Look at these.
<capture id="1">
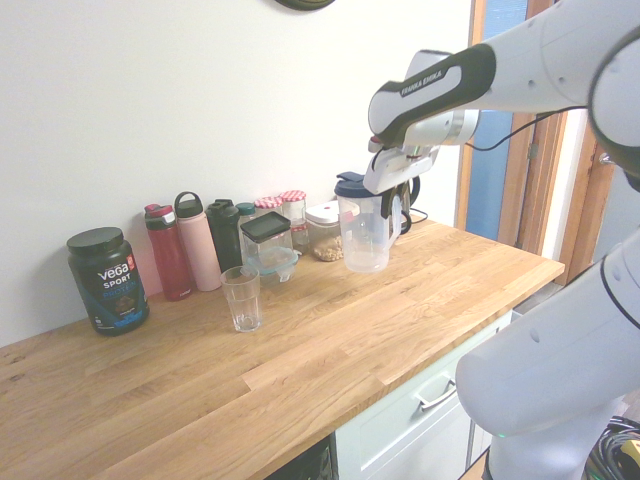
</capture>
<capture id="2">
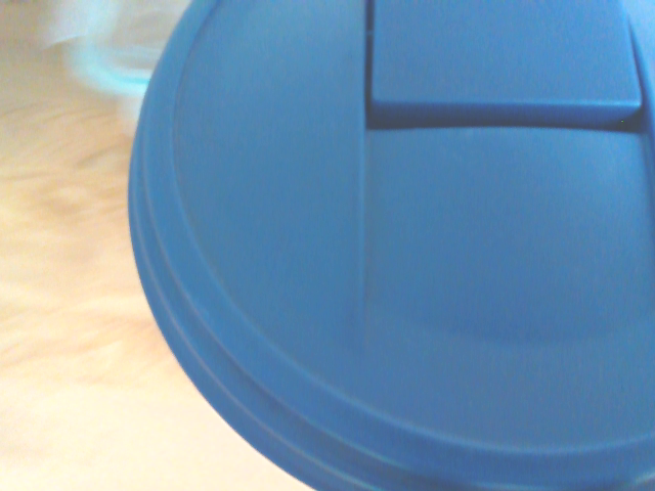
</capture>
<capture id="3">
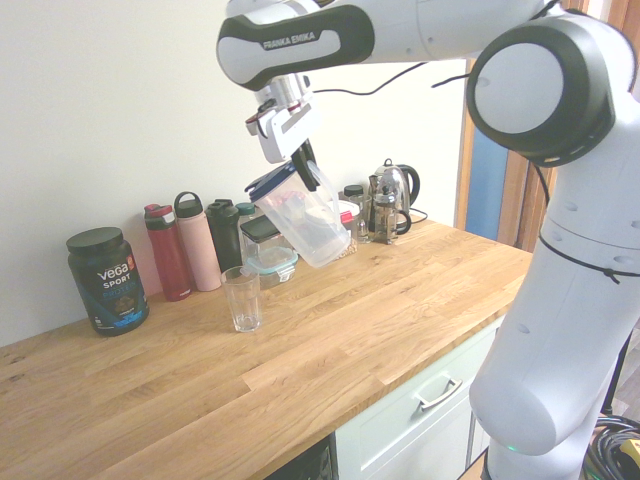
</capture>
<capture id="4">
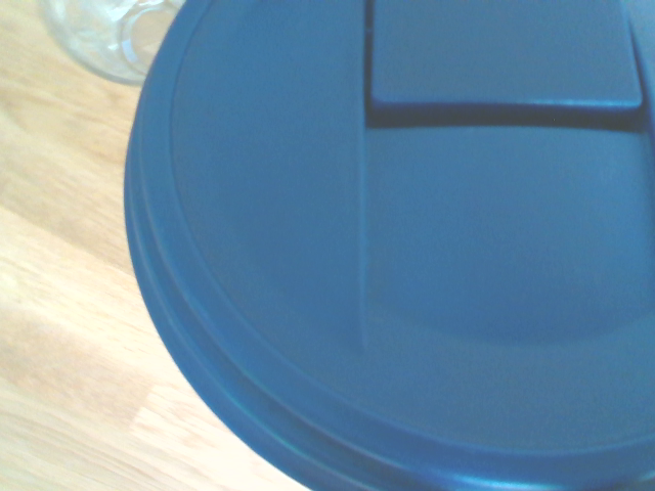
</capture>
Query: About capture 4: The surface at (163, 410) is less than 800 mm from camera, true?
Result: yes
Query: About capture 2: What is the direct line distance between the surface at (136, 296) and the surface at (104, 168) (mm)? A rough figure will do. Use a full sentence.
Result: The distance separating the surface at (136, 296) and the surface at (104, 168) is roughly 96 mm.
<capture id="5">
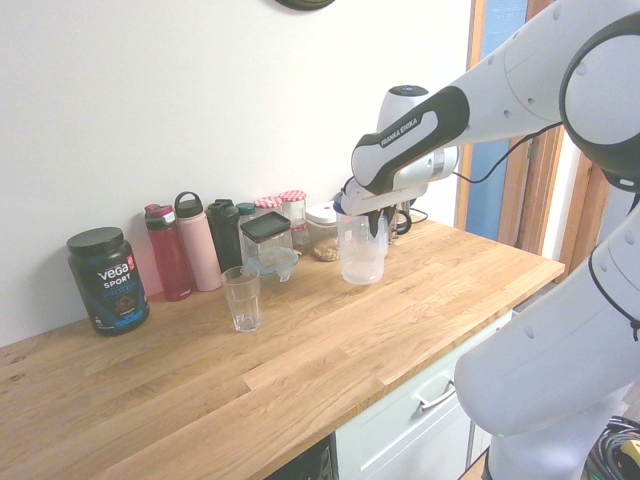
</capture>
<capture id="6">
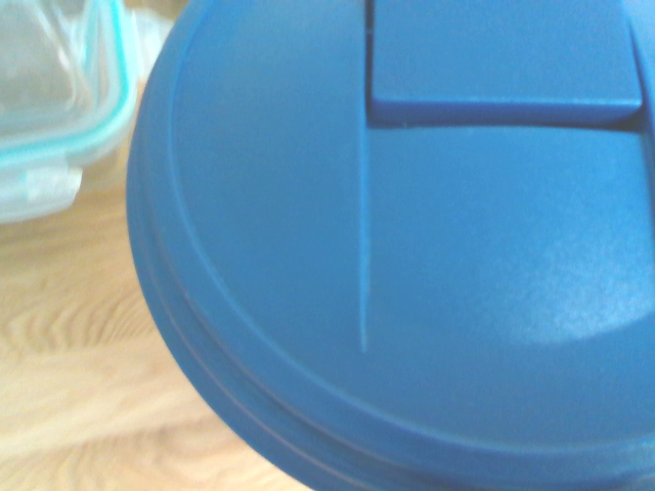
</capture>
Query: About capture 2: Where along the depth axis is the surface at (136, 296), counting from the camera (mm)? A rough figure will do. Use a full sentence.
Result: The surface at (136, 296) has a depth from the camera of 399 mm.
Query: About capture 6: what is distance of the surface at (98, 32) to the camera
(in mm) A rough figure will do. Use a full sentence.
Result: Seen from the camera, the surface at (98, 32) lies at a depth of 340 mm.
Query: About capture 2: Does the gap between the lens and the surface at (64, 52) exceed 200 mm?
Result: yes
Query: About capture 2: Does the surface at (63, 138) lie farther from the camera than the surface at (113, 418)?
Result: yes
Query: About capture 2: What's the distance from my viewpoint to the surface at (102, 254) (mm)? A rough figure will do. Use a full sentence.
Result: In camera coordinates, the surface at (102, 254) has a depth of 407 mm.
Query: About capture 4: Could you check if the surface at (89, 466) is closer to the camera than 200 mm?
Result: no
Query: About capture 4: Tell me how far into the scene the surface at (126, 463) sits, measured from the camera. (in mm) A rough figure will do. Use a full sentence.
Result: The surface at (126, 463) lies at roughly 445 mm from the camera.
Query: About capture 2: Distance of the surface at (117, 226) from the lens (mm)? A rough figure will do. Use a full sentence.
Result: The range from the camera to the surface at (117, 226) is 415 mm.
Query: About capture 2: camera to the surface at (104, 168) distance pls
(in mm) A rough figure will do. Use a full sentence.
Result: From where the picture was taken, the surface at (104, 168) is about 429 mm away.
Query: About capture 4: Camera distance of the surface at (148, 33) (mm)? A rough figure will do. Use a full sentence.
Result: The surface at (148, 33) appears at a camera distance of 412 mm.
